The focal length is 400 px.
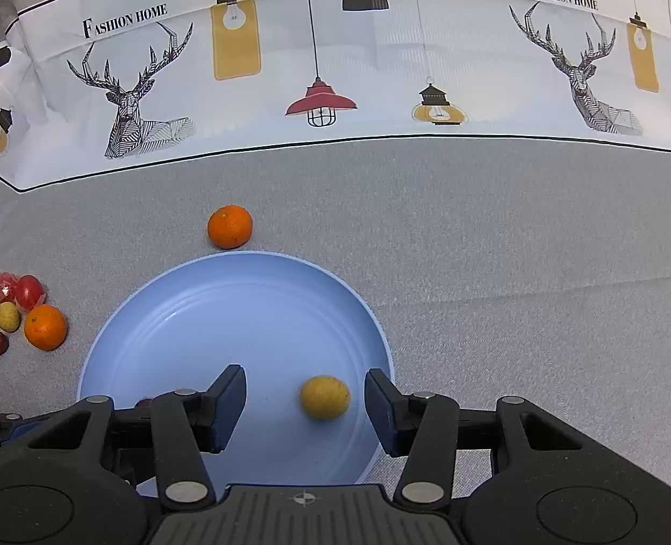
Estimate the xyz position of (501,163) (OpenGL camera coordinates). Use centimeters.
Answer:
(17.1, 11.2, -37.7)

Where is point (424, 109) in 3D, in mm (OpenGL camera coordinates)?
(107, 191, -436)

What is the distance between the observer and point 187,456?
66 millimetres

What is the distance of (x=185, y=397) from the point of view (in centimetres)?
9.4

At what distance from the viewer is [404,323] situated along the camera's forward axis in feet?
0.88

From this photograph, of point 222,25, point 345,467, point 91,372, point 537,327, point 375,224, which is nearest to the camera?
point 345,467

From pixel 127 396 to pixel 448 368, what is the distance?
213mm

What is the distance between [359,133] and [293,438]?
12.60 inches

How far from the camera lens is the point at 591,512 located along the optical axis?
0.150ft

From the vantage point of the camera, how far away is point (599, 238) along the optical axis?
309 millimetres

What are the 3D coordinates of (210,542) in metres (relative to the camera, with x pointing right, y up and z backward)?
(-0.017, -0.037, -0.044)

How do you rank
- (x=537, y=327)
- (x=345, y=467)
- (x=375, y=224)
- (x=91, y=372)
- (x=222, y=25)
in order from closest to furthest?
1. (x=345, y=467)
2. (x=91, y=372)
3. (x=537, y=327)
4. (x=375, y=224)
5. (x=222, y=25)

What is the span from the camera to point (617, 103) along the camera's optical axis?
0.44 m

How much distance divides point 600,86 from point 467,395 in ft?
1.66

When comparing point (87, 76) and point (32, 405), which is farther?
point (87, 76)

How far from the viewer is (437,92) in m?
0.45

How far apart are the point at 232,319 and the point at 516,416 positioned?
0.22m

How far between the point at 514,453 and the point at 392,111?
0.43 metres

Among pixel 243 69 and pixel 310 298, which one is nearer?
pixel 310 298

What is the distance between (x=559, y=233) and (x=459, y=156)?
12.9 cm

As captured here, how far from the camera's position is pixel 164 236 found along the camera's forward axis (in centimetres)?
33.8

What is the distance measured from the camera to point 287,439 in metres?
0.22

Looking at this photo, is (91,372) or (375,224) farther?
(375,224)
